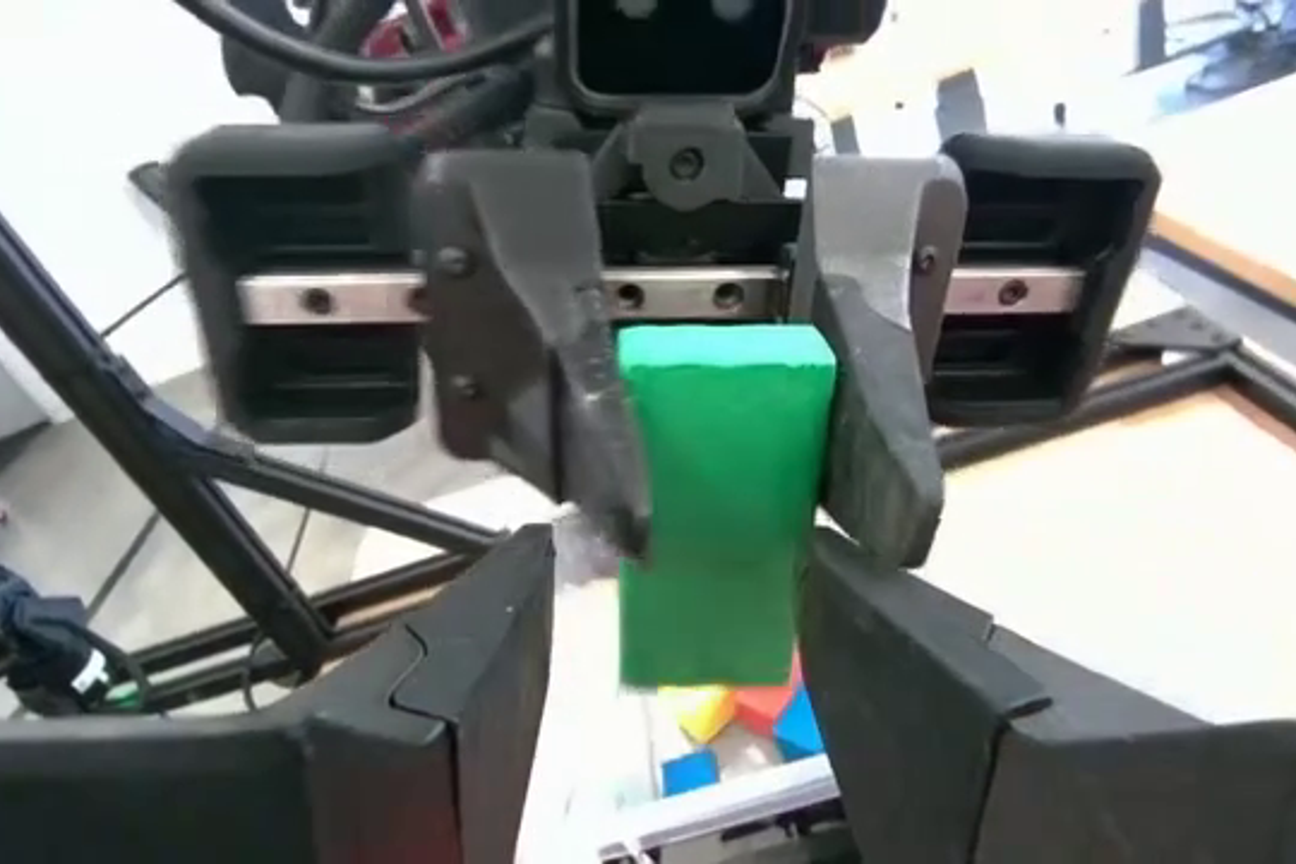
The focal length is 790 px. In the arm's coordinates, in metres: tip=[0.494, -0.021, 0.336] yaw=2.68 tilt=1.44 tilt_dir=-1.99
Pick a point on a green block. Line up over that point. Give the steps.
Green block: at (728, 382)
Going straight down, the gripper lands: below the image
Error right in the image ≈ 0.013 m
Error up in the image ≈ 0.004 m
Image right, in the arm's axes = (cos(yaw), sin(yaw)) = (cos(2.68), sin(2.68)) = (-0.895, 0.445)
Image up, in the arm's axes = (-sin(yaw), cos(yaw)) = (-0.445, -0.895)
Move = error right · image right + error up · image up = 0.013 · (-0.895, 0.445) + 0.004 · (-0.445, -0.895) = (-0.013, 0.002) m
Goal = tip + move = (0.494, -0.021) + (-0.013, 0.002) = (0.481, -0.019) m
Distance to move = √((-0.013)² + 0.002²) = 0.013 m
Lined up to begin with (within 0.02 m)? 0.013 < 0.02, so yes
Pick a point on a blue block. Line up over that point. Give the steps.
Blue block: at (798, 735)
Going straight down, the gripper lands: below the image
Error right in the image ≈ -0.012 m
Error up in the image ≈ 0.211 m
Image right, in the arm's axes = (cos(yaw), sin(yaw)) = (cos(2.68), sin(2.68)) = (-0.895, 0.445)
Image up, in the arm's axes = (-sin(yaw), cos(yaw)) = (-0.445, -0.895)
Move = error right · image right + error up · image up = -0.012 · (-0.895, 0.445) + 0.211 · (-0.445, -0.895) = (-0.083, -0.194) m
Goal = tip + move = (0.494, -0.021) + (-0.083, -0.194) = (0.411, -0.215) m
Distance to move = √((-0.083)² + (-0.194)²) = 0.211 m
Lined up to begin with (within 0.02 m)? 0.211 ≥ 0.02, so no
